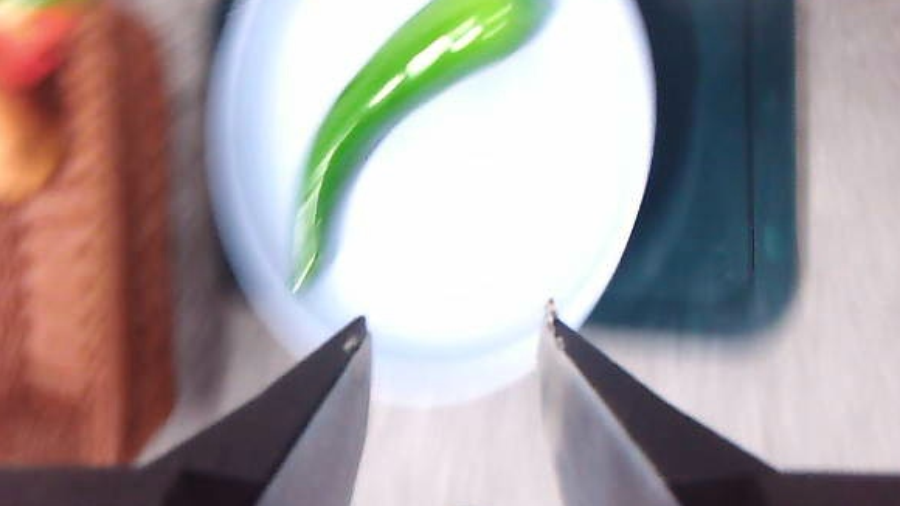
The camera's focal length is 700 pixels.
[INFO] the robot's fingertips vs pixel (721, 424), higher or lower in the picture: Higher
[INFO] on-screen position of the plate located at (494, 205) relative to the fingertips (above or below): Above
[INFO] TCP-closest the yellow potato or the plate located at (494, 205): The plate
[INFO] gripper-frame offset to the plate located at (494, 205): 14 mm right, then 30 mm down, then 152 mm forward
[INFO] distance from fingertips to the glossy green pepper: 151 mm
